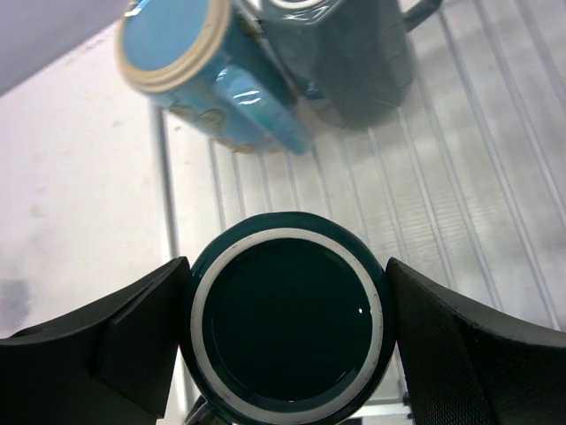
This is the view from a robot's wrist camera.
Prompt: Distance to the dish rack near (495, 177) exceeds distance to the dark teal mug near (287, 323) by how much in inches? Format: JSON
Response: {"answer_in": 5.2}

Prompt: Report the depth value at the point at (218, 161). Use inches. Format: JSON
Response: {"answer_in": 14.7}

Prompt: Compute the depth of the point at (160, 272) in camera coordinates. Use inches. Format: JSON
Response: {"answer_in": 4.9}

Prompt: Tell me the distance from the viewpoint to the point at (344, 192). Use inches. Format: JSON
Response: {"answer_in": 12.1}

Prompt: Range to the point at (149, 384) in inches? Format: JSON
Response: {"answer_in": 4.1}

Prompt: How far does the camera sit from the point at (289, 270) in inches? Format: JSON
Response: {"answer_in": 5.1}

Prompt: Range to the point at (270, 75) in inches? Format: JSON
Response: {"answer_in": 9.3}

